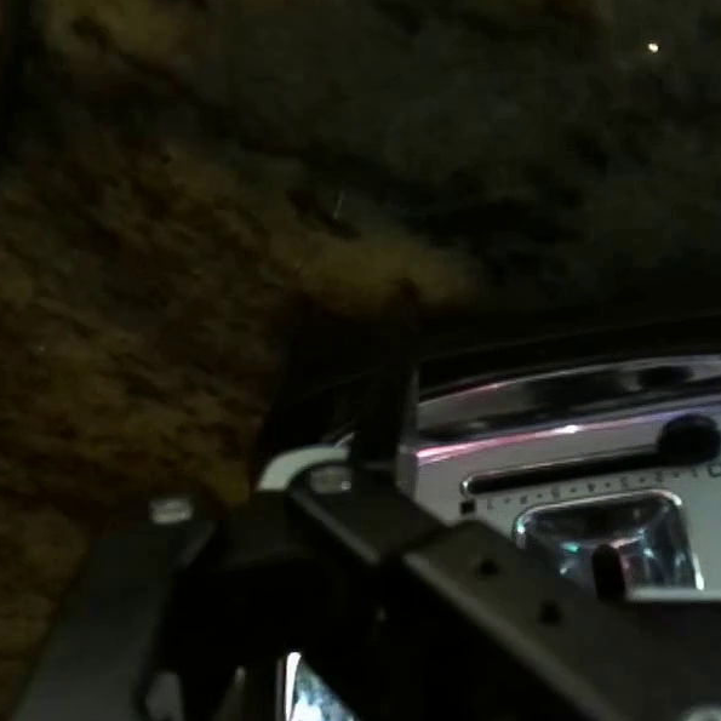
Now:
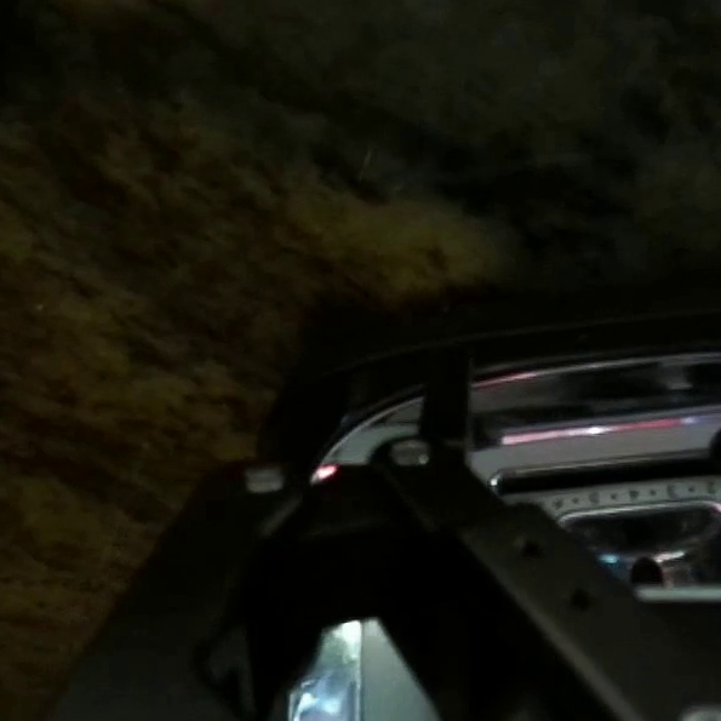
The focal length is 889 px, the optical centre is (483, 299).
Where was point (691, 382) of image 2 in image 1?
[641, 384]
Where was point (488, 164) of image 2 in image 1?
[449, 199]
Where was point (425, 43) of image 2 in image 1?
[387, 94]
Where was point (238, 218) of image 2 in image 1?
[223, 258]
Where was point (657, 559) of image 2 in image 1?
[614, 545]
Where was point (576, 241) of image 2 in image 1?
[532, 266]
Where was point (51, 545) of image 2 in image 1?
[52, 579]
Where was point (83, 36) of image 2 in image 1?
[79, 101]
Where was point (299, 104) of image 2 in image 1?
[276, 153]
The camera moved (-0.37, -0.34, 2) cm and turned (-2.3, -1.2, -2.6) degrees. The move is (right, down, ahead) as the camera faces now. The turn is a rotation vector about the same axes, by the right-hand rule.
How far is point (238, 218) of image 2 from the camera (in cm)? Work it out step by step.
In image 1: (223, 258)
Lens distortion: small
Without the rotation = (223, 258) rotated by (2.3, 1.2, 2.6) degrees = (245, 211)
Shift in x = 245 - 238 = 7 px, too small to triangulate
Estimated depth ≈ 20.1 cm
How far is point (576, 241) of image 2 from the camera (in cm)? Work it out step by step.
In image 1: (532, 266)
Lens distortion: small
Without the rotation = (532, 266) rotated by (2.3, 1.2, 2.6) degrees = (553, 233)
Shift in x = 553 - 576 = -23 px
Pixels from centre = 553 - 483 = 70 px
Depth = (focal length * move right - pixels from centre * move ahead) / shift = (889 * (-0.37) - 70 * 2) / (-23) = (-328.93 - 140) / (-23) = -468.93 / (-23) = 20.4 cm
